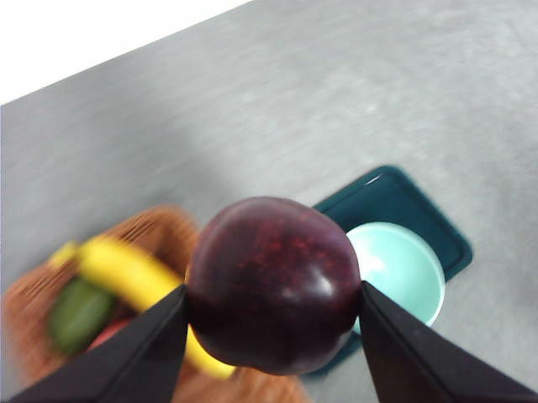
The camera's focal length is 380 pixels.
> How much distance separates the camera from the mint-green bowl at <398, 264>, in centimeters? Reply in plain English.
The estimated depth of the mint-green bowl at <398, 264> from the camera is 43.8cm.
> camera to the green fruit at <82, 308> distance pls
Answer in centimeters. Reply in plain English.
The green fruit at <82, 308> is at a depth of 35.6cm.
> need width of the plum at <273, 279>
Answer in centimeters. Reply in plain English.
The true width of the plum at <273, 279> is 4.9cm.
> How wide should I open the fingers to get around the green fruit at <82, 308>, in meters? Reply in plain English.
The true width of the green fruit at <82, 308> is 0.049m.
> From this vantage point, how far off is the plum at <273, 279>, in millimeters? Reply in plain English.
The depth of the plum at <273, 279> is 97mm.
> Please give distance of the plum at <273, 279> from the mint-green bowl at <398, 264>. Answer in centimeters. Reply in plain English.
distance from the plum at <273, 279> to the mint-green bowl at <398, 264> is roughly 37.3cm
